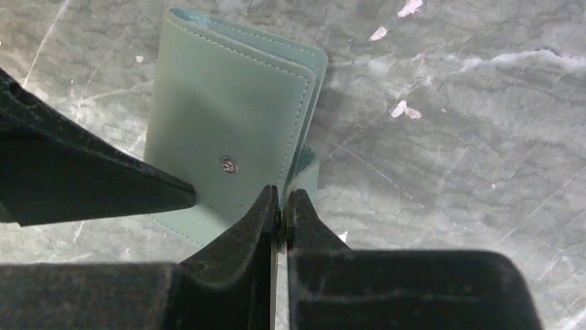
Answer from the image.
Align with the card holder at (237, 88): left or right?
left

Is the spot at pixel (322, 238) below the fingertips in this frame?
yes

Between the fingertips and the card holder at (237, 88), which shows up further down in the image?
the fingertips

